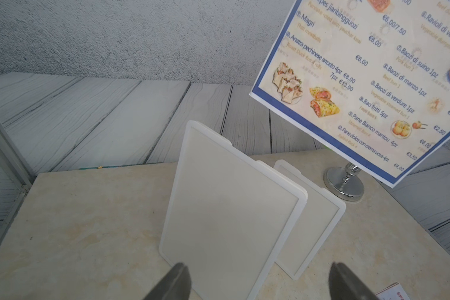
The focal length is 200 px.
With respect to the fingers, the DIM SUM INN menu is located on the right.
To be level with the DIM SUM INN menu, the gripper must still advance 6 inches.
